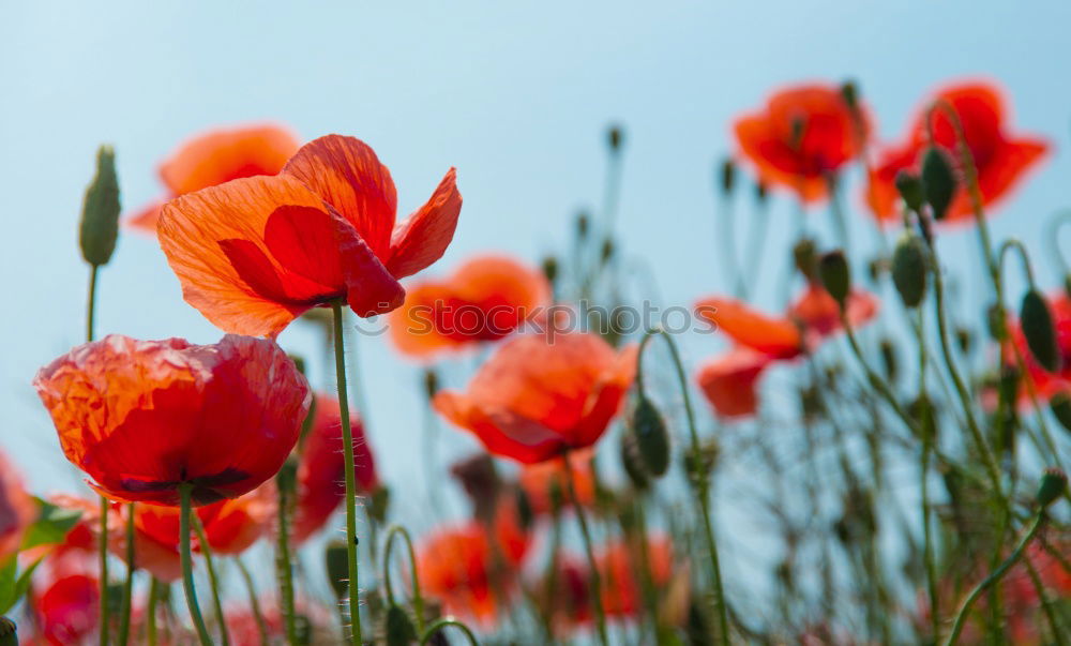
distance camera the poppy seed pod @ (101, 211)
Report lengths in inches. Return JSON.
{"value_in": 15.7}
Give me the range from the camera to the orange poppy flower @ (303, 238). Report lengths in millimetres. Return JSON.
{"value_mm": 341}
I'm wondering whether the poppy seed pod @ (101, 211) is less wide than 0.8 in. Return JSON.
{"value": true}
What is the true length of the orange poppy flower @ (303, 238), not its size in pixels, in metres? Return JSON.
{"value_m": 0.061}
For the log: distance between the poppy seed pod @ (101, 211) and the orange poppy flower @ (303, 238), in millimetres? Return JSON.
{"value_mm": 79}
